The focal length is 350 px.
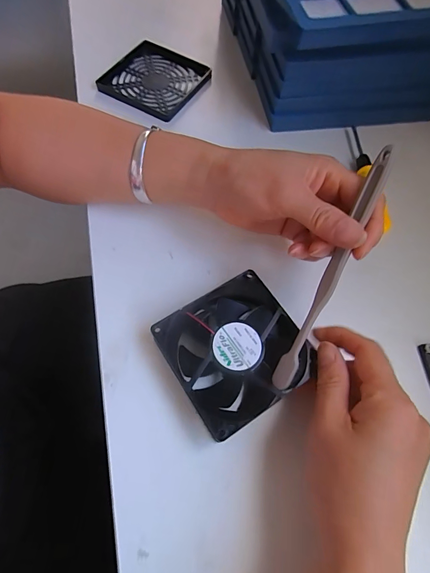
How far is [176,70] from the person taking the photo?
41.5 cm

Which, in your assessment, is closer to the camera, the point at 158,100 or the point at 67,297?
the point at 158,100

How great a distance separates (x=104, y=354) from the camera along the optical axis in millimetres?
265

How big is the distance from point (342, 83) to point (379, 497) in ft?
1.136

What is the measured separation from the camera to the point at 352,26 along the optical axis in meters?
0.279

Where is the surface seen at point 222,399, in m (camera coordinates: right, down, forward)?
(0.006, 0.082, 0.253)

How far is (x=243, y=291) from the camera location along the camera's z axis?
0.271 metres

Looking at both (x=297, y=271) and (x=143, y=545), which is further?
(x=297, y=271)

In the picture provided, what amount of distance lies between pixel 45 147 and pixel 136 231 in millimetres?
97

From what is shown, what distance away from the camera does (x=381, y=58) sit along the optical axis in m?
0.318

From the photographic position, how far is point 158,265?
0.985ft

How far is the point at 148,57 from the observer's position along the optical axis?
0.419 m

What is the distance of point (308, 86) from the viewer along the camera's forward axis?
336mm

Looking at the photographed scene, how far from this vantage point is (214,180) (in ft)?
0.831

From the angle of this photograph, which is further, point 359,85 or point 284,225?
point 359,85

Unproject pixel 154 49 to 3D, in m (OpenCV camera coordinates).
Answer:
(-0.073, -0.287, 0.420)

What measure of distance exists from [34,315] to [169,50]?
15.31 inches

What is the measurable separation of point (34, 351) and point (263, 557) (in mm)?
385

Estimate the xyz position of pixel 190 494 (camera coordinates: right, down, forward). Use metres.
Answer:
(-0.016, 0.138, 0.231)

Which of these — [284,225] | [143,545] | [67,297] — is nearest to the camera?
[143,545]

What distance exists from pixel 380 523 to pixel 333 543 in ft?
0.083

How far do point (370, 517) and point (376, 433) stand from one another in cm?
3.9

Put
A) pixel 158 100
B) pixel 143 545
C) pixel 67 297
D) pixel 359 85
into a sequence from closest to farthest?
pixel 143 545 → pixel 359 85 → pixel 158 100 → pixel 67 297
